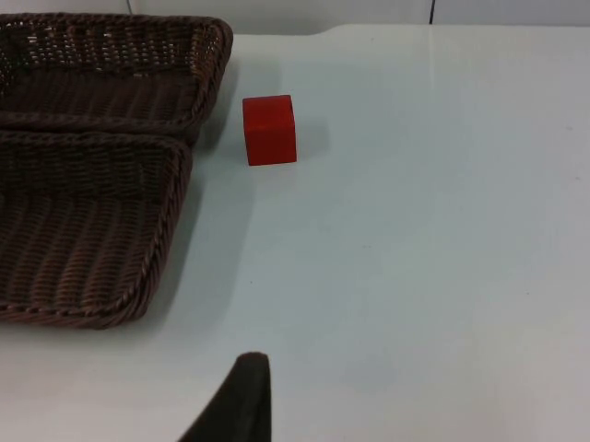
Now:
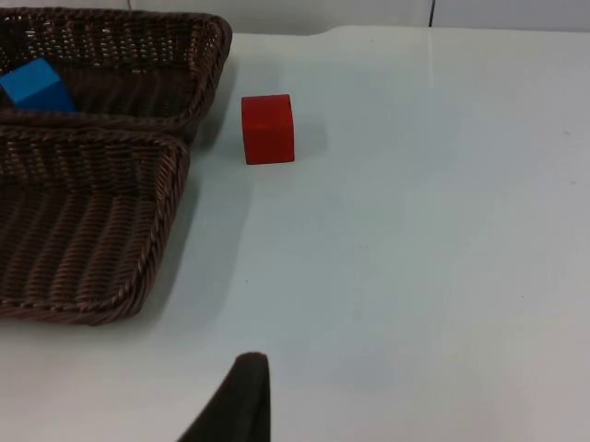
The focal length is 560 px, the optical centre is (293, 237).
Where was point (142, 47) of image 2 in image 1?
[143, 51]
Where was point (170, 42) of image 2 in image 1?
[171, 46]
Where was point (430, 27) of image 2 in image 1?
[430, 24]
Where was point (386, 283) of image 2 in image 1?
[390, 282]
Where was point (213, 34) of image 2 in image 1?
[214, 37]
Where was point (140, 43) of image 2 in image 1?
[141, 47]
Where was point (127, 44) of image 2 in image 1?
[129, 48]
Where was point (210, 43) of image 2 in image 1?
[211, 46]
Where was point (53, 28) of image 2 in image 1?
[55, 33]
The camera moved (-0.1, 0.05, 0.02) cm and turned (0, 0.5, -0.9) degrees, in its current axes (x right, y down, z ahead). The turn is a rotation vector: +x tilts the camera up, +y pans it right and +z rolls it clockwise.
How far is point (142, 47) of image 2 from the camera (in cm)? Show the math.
Same point in image 1: (143, 51)
Lens distortion: small
Corrected for the turn = (143, 51) rotated by (0, -0.5, 0.9) degrees = (141, 48)
Parallax in x = 141 - 142 = -1 px, too small to triangulate
Depth by eye ≈ 64.7 cm
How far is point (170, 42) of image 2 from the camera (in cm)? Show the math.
Same point in image 1: (171, 46)
Lens distortion: small
Corrected for the turn = (171, 46) rotated by (0, -0.5, 0.9) degrees = (169, 44)
Parallax in y = 44 - 42 = 2 px, too small to triangulate
Depth by eye ≈ 64.1 cm
